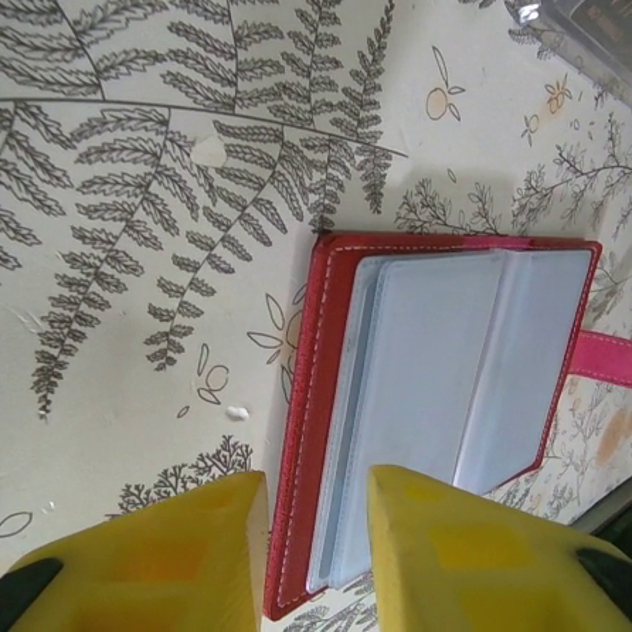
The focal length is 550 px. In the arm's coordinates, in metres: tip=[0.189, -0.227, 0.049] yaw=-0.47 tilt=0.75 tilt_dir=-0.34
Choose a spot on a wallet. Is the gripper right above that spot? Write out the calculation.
Wallet: pixel (439, 345)
Going straight down, the gripper lands at: (203, 411)
Gap right in the image ≈ 0.070 m
Gap up in the image ≈ -0.005 m, ignoring height (the point only appears above the landing spot because of the viewpoint)
Image right, in the arm's axes = (cos(yaw), sin(yaw)) = (cos(-0.47), sin(-0.47)) = (0.892, -0.453)
Image up, in the arm's axes = (-sin(yaw), cos(yaw)) = (0.453, 0.892)
Move = gap right × image right + gap up × image up = 0.070 × (0.892, -0.453) + (-0.005) × (0.453, 0.892) = (0.060, -0.036) m
Goal = tip + move = (0.189, -0.227) + (0.060, -0.036) = (0.249, -0.263) m
Length of the move = √(0.060² + (-0.036)²) = 0.070 m
Lined up (within 0.02 m)? 0.070 ≥ 0.02, so no
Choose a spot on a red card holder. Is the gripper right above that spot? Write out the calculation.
Red card holder: pixel (601, 356)
Going straight down, the gripper lands at: (203, 411)
Gap right in the image ≈ 0.192 m
Gap up in the image ≈ -0.051 m, ignoring height (the point only appears above the landing spot because of the viewpoint)
Image right, in the arm's axes = (cos(yaw), sin(yaw)) = (cos(-0.47), sin(-0.47)) = (0.892, -0.453)
Image up, in the arm's axes = (-sin(yaw), cos(yaw)) = (0.453, 0.892)
Move = gap right × image right + gap up × image up = 0.192 × (0.892, -0.453) + (-0.051) × (0.453, 0.892) = (0.148, -0.132) m
Goal = tip + move = (0.189, -0.227) + (0.148, -0.132) = (0.337, -0.359) m
Length of the move = √(0.148² + (-0.132)²) = 0.198 m
Lined up (within 0.02 m)? 0.198 ≥ 0.02, so no
